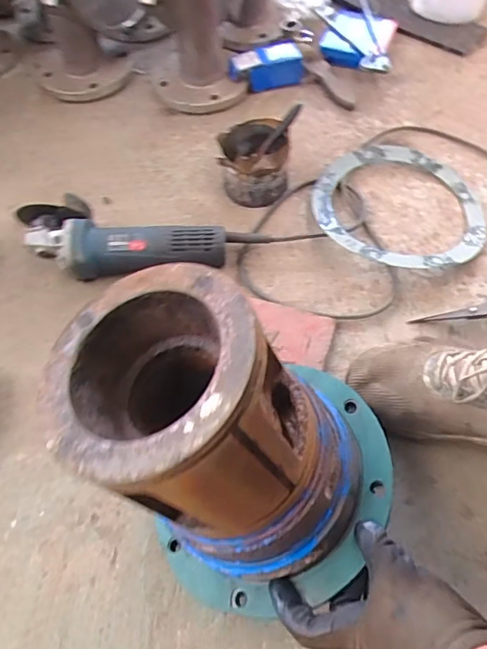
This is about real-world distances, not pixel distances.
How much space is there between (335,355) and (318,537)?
0.255 meters

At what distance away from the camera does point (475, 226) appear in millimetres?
725

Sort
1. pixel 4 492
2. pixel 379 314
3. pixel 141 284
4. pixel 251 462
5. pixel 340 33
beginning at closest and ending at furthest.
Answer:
pixel 251 462
pixel 141 284
pixel 4 492
pixel 379 314
pixel 340 33

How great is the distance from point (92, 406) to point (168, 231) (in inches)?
14.86

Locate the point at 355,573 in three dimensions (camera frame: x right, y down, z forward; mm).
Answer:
(98, 218, 445)

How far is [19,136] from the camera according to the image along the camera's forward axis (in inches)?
34.58

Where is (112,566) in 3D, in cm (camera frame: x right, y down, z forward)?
(-13.6, 25.2, 52.9)

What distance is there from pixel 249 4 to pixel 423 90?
13.60 inches

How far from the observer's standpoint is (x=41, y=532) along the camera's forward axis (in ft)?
1.803

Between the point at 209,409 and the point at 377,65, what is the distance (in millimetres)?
810

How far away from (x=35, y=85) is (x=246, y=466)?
90.3 centimetres

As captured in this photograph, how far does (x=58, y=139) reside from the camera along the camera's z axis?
856 mm

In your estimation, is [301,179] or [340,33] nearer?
[301,179]

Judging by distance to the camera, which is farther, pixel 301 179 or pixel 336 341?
pixel 301 179

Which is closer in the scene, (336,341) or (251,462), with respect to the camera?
(251,462)

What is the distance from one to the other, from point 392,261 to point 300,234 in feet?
0.439

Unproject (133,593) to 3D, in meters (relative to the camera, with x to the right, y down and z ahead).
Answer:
(-0.112, 0.273, 0.517)

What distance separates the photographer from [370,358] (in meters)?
0.583

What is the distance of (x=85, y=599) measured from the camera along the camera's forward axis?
516 mm

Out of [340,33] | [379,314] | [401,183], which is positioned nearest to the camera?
[379,314]

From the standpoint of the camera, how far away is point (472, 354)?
537mm

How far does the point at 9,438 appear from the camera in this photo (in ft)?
2.023

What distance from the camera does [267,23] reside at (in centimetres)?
95.7
